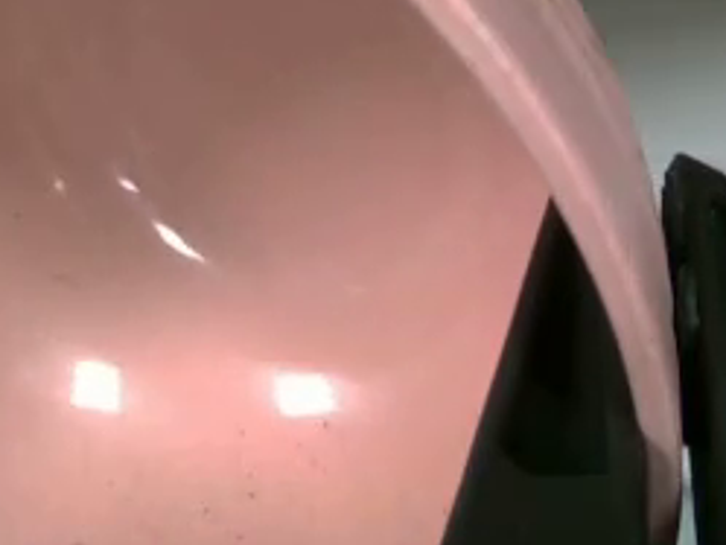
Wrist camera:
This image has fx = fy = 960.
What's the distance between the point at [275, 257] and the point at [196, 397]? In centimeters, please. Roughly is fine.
Looks like 3 centimeters.
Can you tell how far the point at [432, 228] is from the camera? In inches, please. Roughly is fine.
It's roughly 6 inches from the lens.
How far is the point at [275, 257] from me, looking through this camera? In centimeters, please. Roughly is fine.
About 16 centimeters from the camera.
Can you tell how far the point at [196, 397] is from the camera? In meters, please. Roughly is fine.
Depth: 0.17 meters.
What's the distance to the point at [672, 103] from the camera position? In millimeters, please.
About 297 millimeters.
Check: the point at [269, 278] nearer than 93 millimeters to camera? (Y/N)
N
